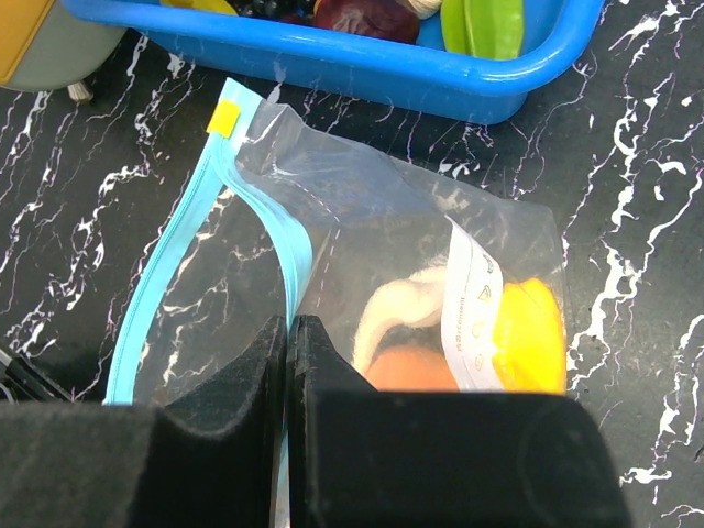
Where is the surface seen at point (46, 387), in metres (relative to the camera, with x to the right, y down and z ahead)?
(-0.311, 0.126, 0.458)

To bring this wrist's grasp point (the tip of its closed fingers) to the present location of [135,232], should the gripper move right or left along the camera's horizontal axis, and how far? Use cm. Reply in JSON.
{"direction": "left", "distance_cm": 19.4}

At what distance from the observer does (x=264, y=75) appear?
1.389ft

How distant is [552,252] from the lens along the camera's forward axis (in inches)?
13.90

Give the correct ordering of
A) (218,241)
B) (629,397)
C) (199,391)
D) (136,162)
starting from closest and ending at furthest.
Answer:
1. (199,391)
2. (629,397)
3. (218,241)
4. (136,162)

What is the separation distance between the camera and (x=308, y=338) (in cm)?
12.0

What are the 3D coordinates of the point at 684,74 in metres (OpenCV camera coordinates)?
(0.232, -0.133, 0.350)

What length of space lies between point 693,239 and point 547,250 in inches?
3.53

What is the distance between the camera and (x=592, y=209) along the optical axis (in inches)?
13.85

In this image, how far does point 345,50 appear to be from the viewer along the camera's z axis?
28.2cm

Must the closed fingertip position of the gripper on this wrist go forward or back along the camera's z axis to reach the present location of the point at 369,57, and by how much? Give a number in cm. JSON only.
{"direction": "forward", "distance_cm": 13.0}

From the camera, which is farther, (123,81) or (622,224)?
(123,81)

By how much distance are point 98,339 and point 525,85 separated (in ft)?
1.391

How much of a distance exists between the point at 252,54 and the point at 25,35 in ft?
0.689

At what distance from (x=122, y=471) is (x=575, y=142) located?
0.389 meters

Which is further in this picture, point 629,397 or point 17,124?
point 17,124

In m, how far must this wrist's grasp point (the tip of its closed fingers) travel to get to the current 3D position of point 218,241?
0.301

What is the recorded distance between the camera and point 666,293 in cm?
33.2

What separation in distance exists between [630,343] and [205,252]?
1.122ft

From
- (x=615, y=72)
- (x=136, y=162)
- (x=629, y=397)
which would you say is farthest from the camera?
(x=136, y=162)

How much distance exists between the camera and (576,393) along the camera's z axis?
335 mm

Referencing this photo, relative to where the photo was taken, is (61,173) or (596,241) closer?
(596,241)

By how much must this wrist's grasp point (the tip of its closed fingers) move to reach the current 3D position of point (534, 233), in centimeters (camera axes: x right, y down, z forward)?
(15.1, -4.1, 21.0)

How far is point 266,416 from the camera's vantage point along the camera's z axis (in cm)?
9.3

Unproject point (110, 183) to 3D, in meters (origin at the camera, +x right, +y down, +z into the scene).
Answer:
(-0.249, -0.084, 0.474)

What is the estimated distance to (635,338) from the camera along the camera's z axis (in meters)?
0.332

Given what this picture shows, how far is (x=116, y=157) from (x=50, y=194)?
0.305 feet
